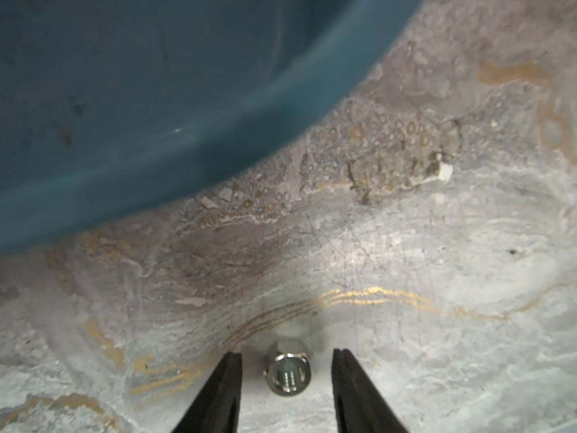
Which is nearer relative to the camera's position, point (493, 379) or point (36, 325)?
point (36, 325)

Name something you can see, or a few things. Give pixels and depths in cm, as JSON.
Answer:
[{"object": "grey marble desktop", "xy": [434, 262], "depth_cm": 10.1}]

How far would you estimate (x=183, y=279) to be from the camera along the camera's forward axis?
9.1cm

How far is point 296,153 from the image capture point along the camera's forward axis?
8.7 cm

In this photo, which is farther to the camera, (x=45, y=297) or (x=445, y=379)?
(x=445, y=379)

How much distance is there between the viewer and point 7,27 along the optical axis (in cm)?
7.1

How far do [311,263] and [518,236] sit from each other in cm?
8.9

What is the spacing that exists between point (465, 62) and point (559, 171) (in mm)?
59

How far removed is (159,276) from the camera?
0.090 m

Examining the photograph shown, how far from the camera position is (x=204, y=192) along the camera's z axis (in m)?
0.086

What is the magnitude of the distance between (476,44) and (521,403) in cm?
15.7

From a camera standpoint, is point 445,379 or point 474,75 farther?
point 445,379

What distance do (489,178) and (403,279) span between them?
50 mm

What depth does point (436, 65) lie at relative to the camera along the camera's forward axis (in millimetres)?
86

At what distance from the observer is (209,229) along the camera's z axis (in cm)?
8.9

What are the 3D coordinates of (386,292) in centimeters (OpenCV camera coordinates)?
(4.1, 3.0, 10.1)

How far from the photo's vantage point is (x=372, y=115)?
0.087 metres

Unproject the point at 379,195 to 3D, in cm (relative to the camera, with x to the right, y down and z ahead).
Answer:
(3.5, -0.8, 9.3)
